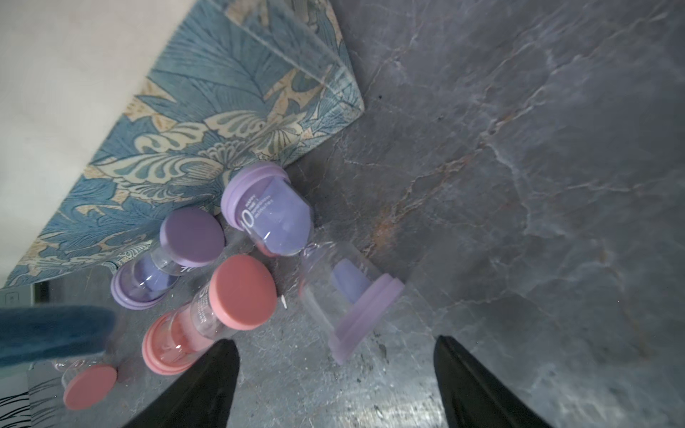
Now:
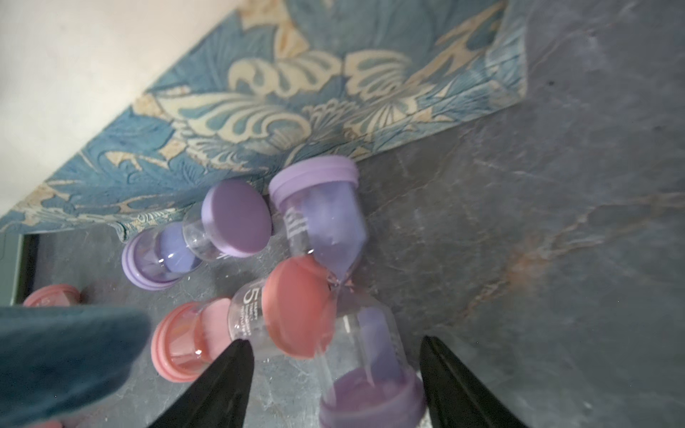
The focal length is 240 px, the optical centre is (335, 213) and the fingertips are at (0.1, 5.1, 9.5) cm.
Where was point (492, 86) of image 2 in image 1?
[341, 106]
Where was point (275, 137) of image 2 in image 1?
[192, 173]
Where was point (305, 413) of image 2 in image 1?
[268, 380]
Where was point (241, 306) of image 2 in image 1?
[198, 300]
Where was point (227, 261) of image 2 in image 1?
[197, 274]
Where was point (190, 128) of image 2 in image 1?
[126, 180]
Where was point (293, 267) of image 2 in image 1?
[232, 262]
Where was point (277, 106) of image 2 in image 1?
[178, 155]
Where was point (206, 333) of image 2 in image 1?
[182, 331]
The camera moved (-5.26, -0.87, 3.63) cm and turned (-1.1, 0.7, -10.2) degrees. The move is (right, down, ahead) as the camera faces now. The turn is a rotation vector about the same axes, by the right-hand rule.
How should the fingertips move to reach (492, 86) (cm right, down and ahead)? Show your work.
Match in image 1: (341, 106)
Lens distortion: small
Without the rotation = (341, 106) rotated by (1.1, -0.7, 10.2) degrees = (358, 103)
Shift in x = 358 - 492 = -134 px
Pixels from centre = 358 - 335 = 23 px
Depth = (focal length · move right - pixels from centre · move ahead) / shift = (240 · (-5.26) - 23 · 3.63) / (-134) = (-1262.4 - 83.49) / (-134) = -1345.89 / (-134) = 10.0 cm
Right of the camera ≈ 6.6 cm
Down from the camera ≈ -5.0 cm
From the fingertips = (right, down, depth) - fingertips = (6.6, -5.0, 10.0) - (0.1, 5.1, 9.5) = (6.5, -10.1, 0.5) cm
Between the fingers? no
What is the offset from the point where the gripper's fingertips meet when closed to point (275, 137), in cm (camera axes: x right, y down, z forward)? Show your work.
Match in image 1: (192, 173)
Lens distortion: small
Without the rotation = (192, 173) rotated by (1.1, -0.7, 10.2) degrees = (197, 143)
Shift in x = 197 - 275 = -78 px
Pixels from centre = 197 - 335 = -138 px
Depth = (focal length · move right - pixels from centre · move ahead) / shift = (240 · (-5.26) - (-138) · 3.63) / (-78) = (-1262.4 - (-500.94)) / (-78) = -761.46 / (-78) = 9.8 cm
Right of the camera ≈ -2.4 cm
Down from the camera ≈ -2.9 cm
From the fingertips = (right, down, depth) - fingertips = (-2.4, -2.9, 9.8) - (0.1, 5.1, 9.5) = (-2.5, -8.0, 0.3) cm
Between the fingers? no
